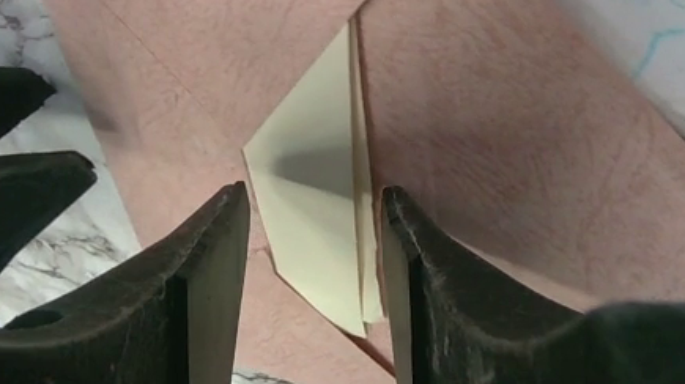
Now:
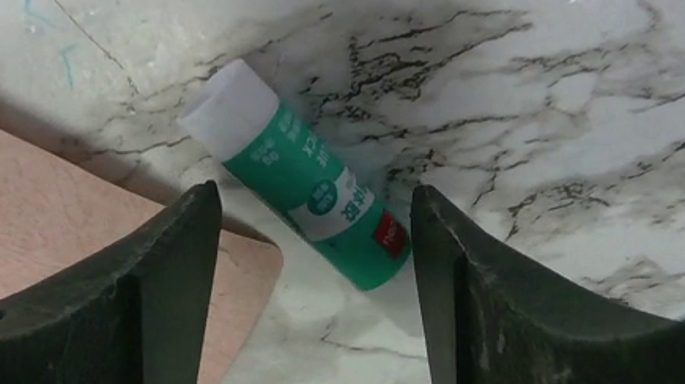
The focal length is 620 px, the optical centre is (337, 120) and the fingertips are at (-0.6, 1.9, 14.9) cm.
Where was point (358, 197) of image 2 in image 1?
out of view
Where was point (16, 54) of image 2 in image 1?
[590, 10]
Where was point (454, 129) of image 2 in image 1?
out of view
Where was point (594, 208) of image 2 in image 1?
out of view
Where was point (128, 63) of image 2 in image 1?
out of view
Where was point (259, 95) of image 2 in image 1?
out of view
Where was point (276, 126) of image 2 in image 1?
out of view
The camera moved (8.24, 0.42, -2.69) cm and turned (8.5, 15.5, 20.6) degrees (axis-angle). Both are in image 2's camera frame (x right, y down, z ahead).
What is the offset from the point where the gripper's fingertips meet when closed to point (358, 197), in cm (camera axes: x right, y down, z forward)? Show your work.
In image 1: out of view, so can't triangulate
Depth by eye ≈ 13.8 cm
Right of the camera = (x − centre x) × depth ÷ focal length = (358 − 337) × 13.8 ÷ 620 = 0.5 cm
Down from the camera = (y − centre y) × depth ÷ focal length = (197 − 120) × 13.8 ÷ 620 = 1.7 cm
Offset = (right, down, depth) − fingertips = (0.5, 1.7, 13.8) − (-0.6, 1.9, 14.9) = (1.1, -0.2, -1.1) cm
Is that point where the fingertips would close? yes
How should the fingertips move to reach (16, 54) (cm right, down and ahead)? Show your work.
In image 1: (590, 10)
Lens distortion: small
With the camera's turn undone = (590, 10) rotated by (-8.5, -15.5, -20.6) degrees = (376, 59)
Disparity in x = 376 − 16 = 360 px
Pixels from centre = 376 − 337 = 39 px
Depth = (focal length × move right − pixels from centre × move ahead) ÷ disparity = (620 × 8.24 − 39 × (-2.69)) ÷ 360 = (5108.8 − (-104.91)) ÷ 360 = 5213.71 ÷ 360 = 14.5 cm
Right of the camera = (x − centre x) × depth ÷ focal length = (16 − 337) × 14.5 ÷ 620 = -7.5 cm
Down from the camera = (y − centre y) × depth ÷ focal length = (54 − 120) × 14.5 ÷ 620 = -1.5 cm
Offset = (right, down, depth) − fingertips = (-7.5, -1.5, 14.5) − (-0.6, 1.9, 14.9) = (-6.9, -3.4, -0.4) cm
Is that point where the fingertips would close? no
